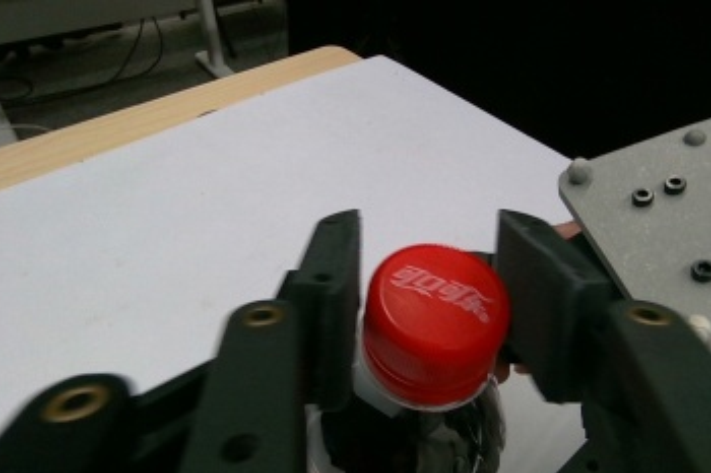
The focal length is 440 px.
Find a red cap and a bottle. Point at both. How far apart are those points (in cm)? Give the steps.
Red cap: pixel (435, 327), depth ≈ 8.9 cm
Bottle: pixel (435, 394), depth ≈ 9.1 cm
Offset in the image plane ≈ 1.4 cm
Depth offset = 9.1 - 8.9 = 0.2 cm
Straight-line distance = √(offset in the image plane² + depth offset²) = √(1.4² + 0.2²) = 1.4 cm
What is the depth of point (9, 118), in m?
1.420
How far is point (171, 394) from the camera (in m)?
0.068
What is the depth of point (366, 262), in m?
0.369
